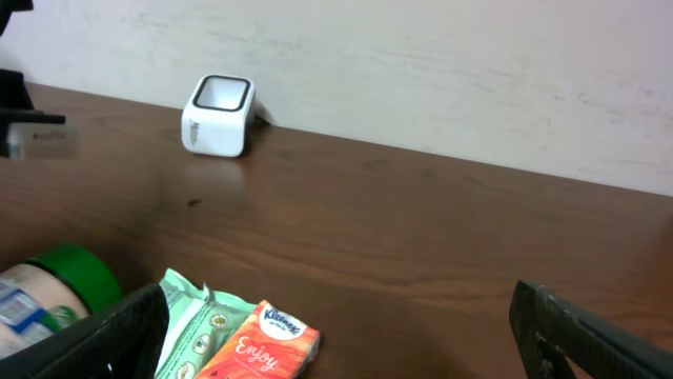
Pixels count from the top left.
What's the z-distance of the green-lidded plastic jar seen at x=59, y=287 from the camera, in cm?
20.4 cm
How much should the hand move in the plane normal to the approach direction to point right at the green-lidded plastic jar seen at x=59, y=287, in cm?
left 16.6 cm / down 6.9 cm
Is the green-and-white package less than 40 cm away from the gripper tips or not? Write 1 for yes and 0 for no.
1
